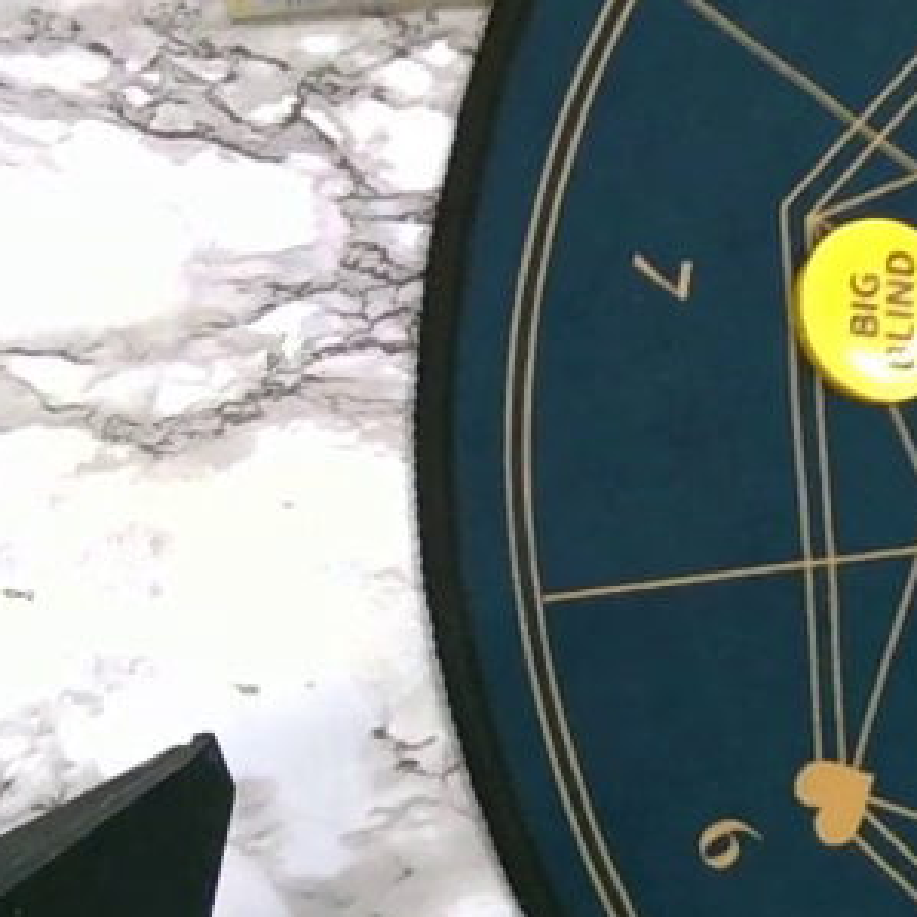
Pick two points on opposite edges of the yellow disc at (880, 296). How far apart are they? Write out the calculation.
Physical size ≈ 5.1 cm
Edges: (880, 219), (880, 403)
Size in pixels = 403 - 219 = 184 px
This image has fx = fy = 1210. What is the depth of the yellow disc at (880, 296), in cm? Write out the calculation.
Depth = focal length * physical size / size in pixels = 1210 * 5.1 / 184 = 33.5 cm
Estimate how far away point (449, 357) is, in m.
0.298
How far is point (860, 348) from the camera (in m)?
0.326
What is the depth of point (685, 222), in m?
0.316
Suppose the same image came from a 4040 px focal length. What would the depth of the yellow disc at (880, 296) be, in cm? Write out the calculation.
Depth = focal length * physical size / size in pixels = 4040 * 5.1 / 184 = 112.0 cm
